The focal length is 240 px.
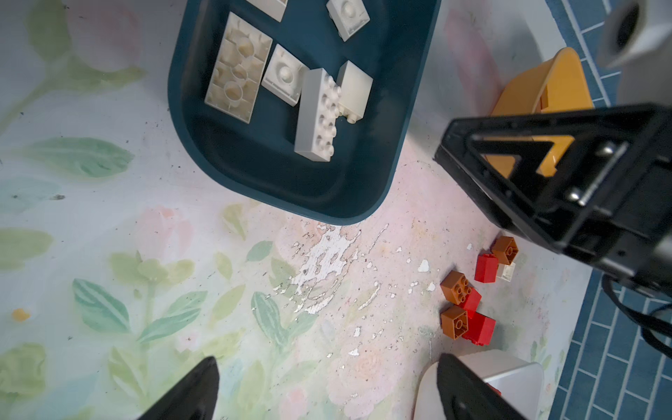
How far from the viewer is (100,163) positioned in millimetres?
164

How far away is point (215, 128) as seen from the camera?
19.0 cm

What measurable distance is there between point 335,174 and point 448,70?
21.4 centimetres

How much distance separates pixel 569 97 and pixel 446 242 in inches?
11.21

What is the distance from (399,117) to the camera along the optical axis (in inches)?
8.16

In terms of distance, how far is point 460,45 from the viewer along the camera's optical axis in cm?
31.1

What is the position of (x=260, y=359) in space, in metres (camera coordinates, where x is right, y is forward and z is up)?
(-0.067, 0.234, -0.125)

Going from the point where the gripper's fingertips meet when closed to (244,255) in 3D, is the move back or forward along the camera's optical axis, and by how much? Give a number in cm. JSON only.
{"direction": "forward", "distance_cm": 12.0}

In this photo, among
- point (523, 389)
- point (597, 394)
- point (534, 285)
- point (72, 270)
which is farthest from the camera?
point (597, 394)

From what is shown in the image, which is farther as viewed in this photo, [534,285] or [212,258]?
[534,285]

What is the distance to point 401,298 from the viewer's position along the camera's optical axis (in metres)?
0.311

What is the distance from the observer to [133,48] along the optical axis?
0.164 meters

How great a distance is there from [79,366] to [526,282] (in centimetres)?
64.0

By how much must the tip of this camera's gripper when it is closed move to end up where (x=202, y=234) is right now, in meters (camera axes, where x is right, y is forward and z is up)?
(-0.106, 0.103, 0.043)

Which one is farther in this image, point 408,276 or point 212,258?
point 408,276

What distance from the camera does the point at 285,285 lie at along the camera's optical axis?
0.237 meters

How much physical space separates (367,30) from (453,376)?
0.944ft

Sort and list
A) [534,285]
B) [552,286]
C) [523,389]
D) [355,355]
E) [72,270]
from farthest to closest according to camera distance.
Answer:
[552,286] → [534,285] → [523,389] → [355,355] → [72,270]

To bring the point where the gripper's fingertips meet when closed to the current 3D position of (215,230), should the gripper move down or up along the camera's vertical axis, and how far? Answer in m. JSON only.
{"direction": "up", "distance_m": 0.046}

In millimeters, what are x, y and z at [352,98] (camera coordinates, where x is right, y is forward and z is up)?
(24, 230, 116)

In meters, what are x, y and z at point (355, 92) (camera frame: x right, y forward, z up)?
(0.026, 0.231, 0.121)

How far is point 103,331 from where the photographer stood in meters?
0.176

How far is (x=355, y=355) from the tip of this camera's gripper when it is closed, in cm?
21.9

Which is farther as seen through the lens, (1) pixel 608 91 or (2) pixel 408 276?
(1) pixel 608 91

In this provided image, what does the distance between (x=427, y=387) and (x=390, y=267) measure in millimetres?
177

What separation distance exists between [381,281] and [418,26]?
248 mm

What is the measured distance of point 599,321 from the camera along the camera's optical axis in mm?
609
